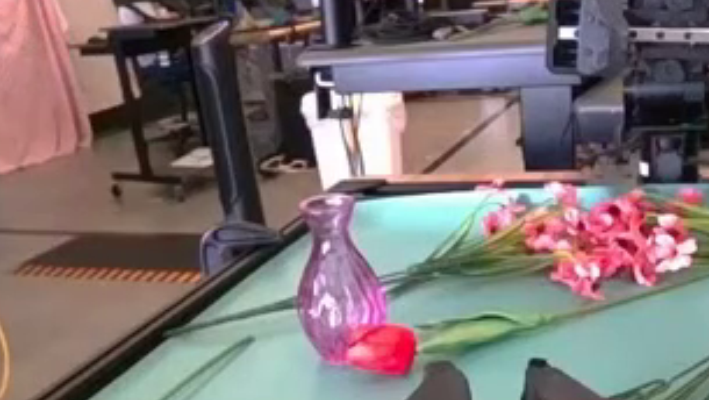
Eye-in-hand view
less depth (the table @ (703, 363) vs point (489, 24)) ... the table @ (703, 363)
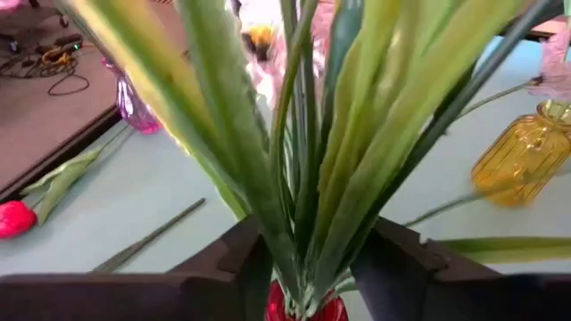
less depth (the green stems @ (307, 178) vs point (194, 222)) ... the green stems @ (307, 178)
